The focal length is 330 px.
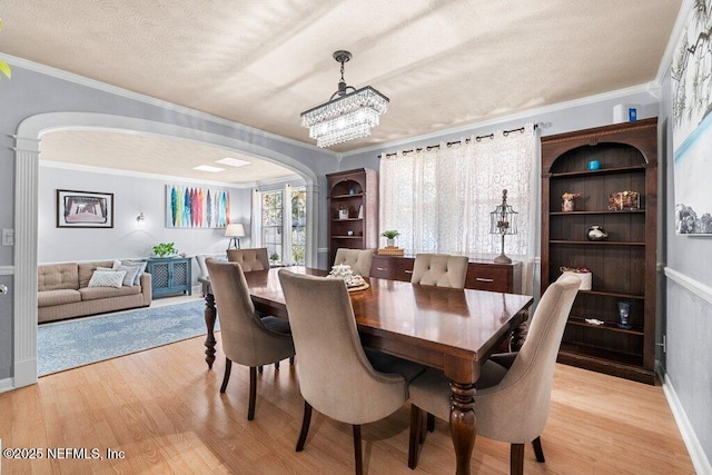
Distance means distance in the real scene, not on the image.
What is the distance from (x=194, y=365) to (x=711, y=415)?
350 centimetres

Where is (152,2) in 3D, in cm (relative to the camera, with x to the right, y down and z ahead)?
(-117, -135, 189)

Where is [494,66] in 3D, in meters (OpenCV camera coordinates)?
(1.09, -1.35, 2.59)

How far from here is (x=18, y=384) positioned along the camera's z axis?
2.56 metres

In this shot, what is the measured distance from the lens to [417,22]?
205cm

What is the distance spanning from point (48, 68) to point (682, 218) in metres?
4.64

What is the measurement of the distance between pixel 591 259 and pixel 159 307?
237 inches

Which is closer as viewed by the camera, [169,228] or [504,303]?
[504,303]

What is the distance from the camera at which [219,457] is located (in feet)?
5.90

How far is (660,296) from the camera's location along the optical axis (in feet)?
9.15

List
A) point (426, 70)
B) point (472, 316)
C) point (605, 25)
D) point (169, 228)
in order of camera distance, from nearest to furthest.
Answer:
point (472, 316) < point (605, 25) < point (426, 70) < point (169, 228)

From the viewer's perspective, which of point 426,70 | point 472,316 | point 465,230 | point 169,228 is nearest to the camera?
point 472,316

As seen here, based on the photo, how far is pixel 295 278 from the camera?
1.55 metres

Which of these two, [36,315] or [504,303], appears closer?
[504,303]

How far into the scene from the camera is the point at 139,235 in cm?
639

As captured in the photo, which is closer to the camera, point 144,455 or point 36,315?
point 144,455

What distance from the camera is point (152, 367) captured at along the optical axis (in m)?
2.96

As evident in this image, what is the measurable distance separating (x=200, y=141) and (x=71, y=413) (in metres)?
2.65

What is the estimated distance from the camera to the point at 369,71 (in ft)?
8.72

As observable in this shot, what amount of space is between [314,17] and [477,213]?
2718 mm

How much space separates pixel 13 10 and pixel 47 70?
2.63 feet

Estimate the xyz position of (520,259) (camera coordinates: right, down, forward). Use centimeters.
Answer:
(178, 24, 356)

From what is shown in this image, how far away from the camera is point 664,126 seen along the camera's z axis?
2.72 metres
